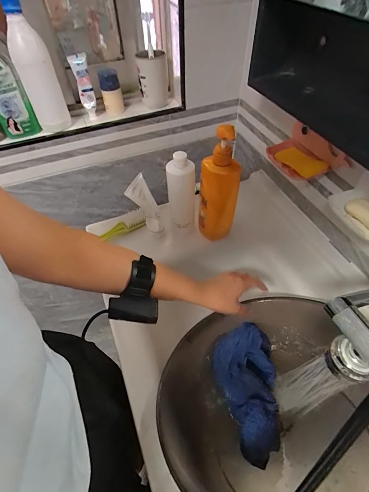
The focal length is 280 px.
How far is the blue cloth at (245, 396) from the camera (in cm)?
50.0
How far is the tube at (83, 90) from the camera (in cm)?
69.2
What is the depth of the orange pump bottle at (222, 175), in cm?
59.4
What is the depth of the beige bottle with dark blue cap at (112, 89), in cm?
74.4
